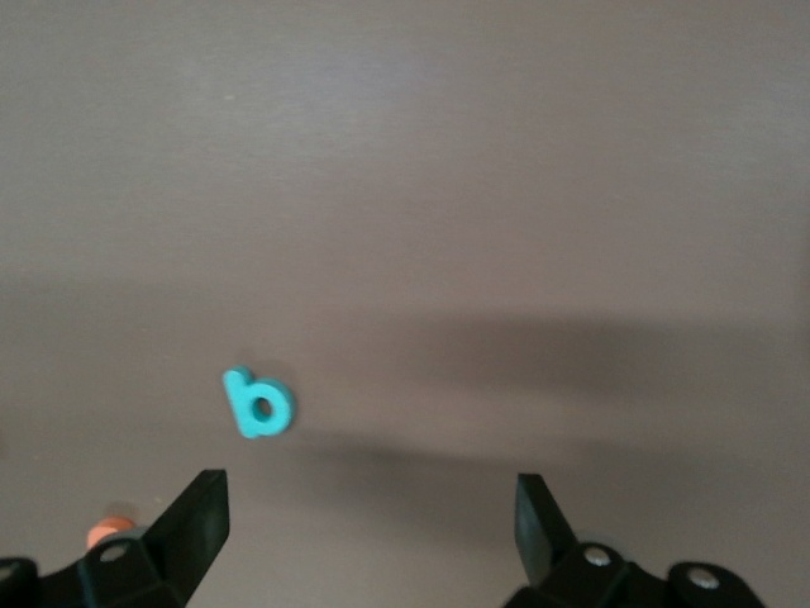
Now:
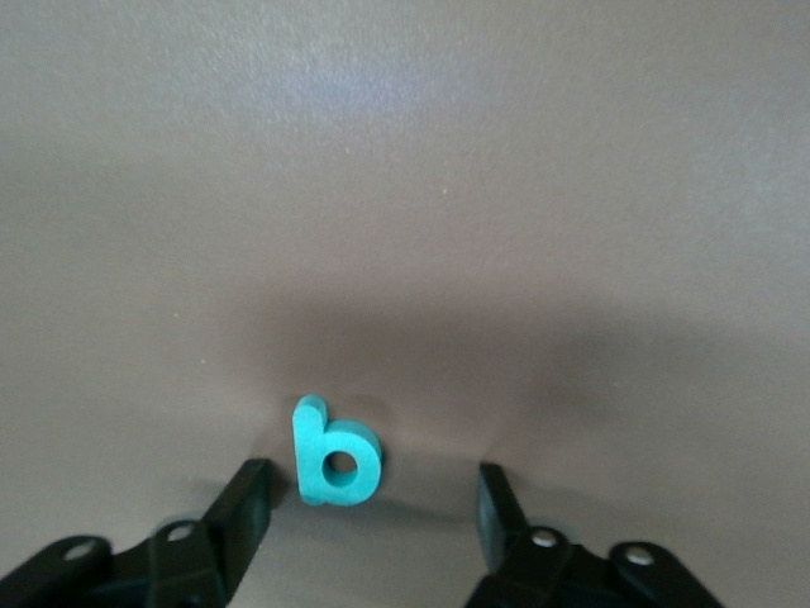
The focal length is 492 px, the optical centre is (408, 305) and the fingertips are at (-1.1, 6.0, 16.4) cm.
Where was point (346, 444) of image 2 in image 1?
[262, 392]
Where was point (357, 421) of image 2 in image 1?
[271, 377]
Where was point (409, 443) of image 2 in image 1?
[312, 389]
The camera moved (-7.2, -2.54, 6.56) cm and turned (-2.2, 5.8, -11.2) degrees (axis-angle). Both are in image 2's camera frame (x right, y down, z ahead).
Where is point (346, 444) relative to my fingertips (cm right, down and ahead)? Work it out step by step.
Match in image 1: (262, 392)
Lens distortion: small
Corrected for the turn = (262, 392) rotated by (2.2, -5.8, 11.2) degrees = (194, 340)
Parallax in x = 194 − 346 = -152 px
Pixels from centre = 194 − 408 = -214 px
Depth = (focal length × move right − pixels from centre × move ahead) ÷ parallax = (492 × (-7.2) − (-214) × 6.56) ÷ (-152) = (-3542.4 − (-1403.84)) ÷ (-152) = -2138.56 ÷ (-152) = 14.1 cm
Right of the camera = (x − centre x) × depth ÷ focal length = (346 − 408) × 14.1 ÷ 492 = -1.8 cm
Down from the camera = (y − centre y) × depth ÷ focal length = (444 − 305) × 14.1 ÷ 492 = 4.0 cm
Offset = (right, down, depth) − fingertips = (-1.8, 4.0, 14.1) − (-1.1, 6.0, 16.4) = (-0.7, -2.0, -2.3) cm
Would the fingertips close on that exact spot? no
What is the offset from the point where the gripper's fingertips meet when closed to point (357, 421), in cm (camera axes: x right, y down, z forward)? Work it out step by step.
Match in image 1: (271, 377)
Lens distortion: small
Corrected for the turn = (271, 377) rotated by (2.2, -5.8, 11.2) degrees = (206, 326)
Parallax in x = 206 − 357 = -151 px
Pixels from centre = 206 − 408 = -202 px
Depth = (focal length × move right − pixels from centre × move ahead) ÷ parallax = (492 × (-7.2) − (-202) × 6.56) ÷ (-151) = (-3542.4 − (-1325.12)) ÷ (-151) = -2217.28 ÷ (-151) = 14.7 cm
Right of the camera = (x − centre x) × depth ÷ focal length = (357 − 408) × 14.7 ÷ 492 = -1.5 cm
Down from the camera = (y − centre y) × depth ÷ focal length = (421 − 305) × 14.7 ÷ 492 = 3.5 cm
Offset = (right, down, depth) − fingertips = (-1.5, 3.5, 14.7) − (-1.1, 6.0, 16.4) = (-0.4, -2.5, -1.7) cm
Would the fingertips close on that exact spot? no
